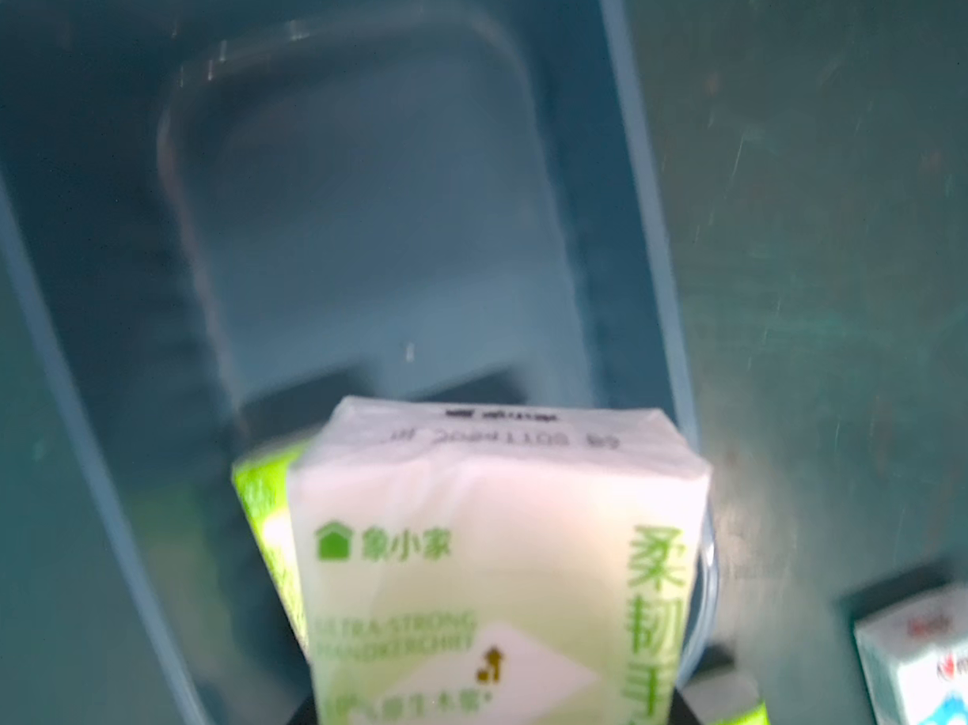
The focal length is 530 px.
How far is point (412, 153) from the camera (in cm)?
19.5
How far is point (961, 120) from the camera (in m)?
0.210
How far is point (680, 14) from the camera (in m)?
0.197
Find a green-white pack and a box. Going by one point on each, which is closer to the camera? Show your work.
Green-white pack: at (499, 531), depth ≈ 6.3 cm
Box: at (936, 647), depth ≈ 22.2 cm
Depths: 6.3 < 22.2
Closer: green-white pack
